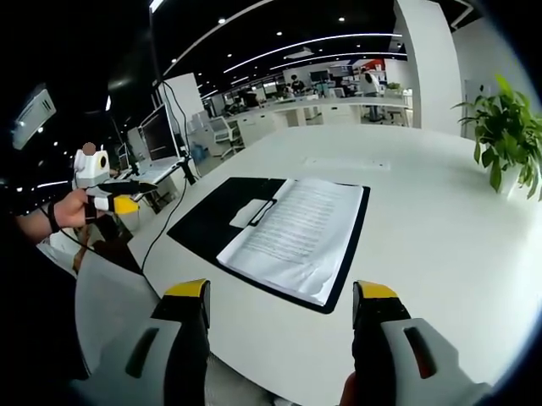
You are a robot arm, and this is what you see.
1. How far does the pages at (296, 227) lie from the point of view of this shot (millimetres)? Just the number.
337
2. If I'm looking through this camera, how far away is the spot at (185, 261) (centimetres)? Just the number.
34.5
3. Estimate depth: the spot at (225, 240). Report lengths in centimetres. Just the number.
37.4
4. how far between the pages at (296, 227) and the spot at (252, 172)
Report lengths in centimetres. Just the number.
37.2
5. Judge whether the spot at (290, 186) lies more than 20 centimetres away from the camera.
Yes
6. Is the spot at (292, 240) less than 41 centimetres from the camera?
Yes
